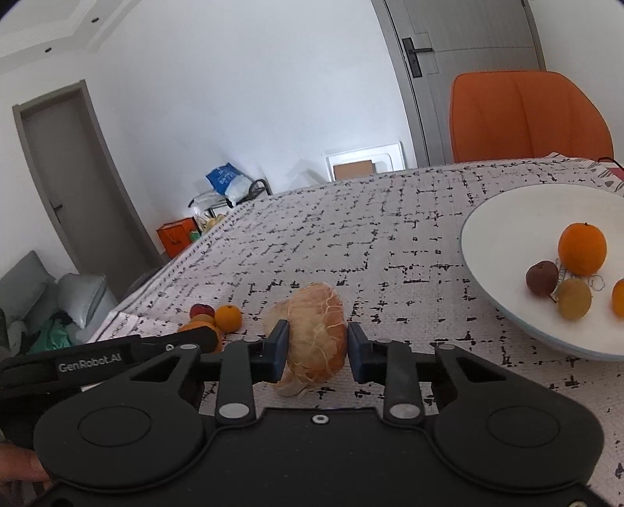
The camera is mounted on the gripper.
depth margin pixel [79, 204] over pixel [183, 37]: 0.37 m
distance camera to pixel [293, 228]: 0.39 m
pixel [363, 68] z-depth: 1.35 m
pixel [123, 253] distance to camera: 2.24 m
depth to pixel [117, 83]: 1.74 m
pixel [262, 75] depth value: 1.53 m
